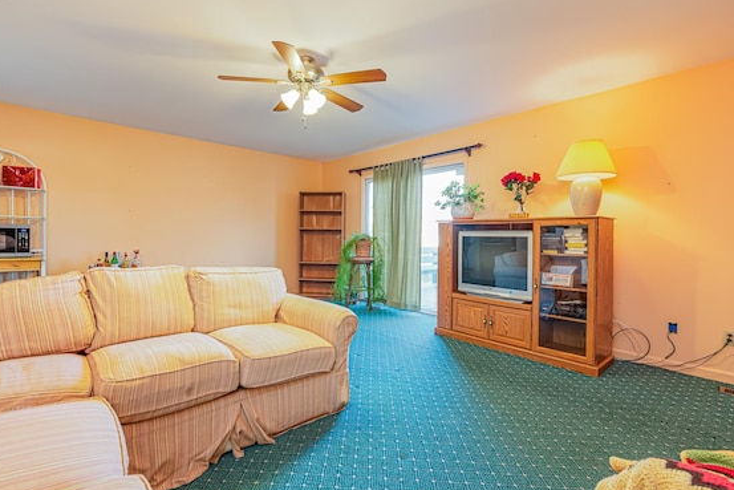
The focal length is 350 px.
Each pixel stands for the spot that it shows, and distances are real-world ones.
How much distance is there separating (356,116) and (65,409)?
3415 mm

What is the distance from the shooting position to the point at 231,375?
5.50 feet

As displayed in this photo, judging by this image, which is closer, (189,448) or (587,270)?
(189,448)

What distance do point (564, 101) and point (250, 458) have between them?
3830 mm

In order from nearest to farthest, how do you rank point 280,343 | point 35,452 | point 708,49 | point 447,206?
point 35,452, point 280,343, point 708,49, point 447,206

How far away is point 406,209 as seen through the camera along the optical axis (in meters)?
4.76

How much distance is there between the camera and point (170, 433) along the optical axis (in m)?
1.50

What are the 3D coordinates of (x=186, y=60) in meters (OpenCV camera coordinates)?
(-1.37, -1.39, 2.57)

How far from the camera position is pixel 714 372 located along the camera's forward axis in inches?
107

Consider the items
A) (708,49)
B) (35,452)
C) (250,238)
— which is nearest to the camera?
(35,452)

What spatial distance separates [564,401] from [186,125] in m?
4.60

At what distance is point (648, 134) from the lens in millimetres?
2985

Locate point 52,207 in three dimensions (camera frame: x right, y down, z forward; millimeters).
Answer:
(-3450, -404, 3648)

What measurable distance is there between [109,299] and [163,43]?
1762 millimetres

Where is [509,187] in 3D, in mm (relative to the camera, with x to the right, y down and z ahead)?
(1375, -555, 3472)

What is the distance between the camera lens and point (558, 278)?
9.94 ft

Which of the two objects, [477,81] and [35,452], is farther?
[477,81]

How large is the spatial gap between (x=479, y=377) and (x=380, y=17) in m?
2.57

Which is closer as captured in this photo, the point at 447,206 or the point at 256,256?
the point at 447,206

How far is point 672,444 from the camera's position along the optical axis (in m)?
1.86

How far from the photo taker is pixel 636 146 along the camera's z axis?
3036 mm

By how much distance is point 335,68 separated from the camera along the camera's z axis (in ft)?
8.99

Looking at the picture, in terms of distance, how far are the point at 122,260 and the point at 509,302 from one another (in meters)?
4.36
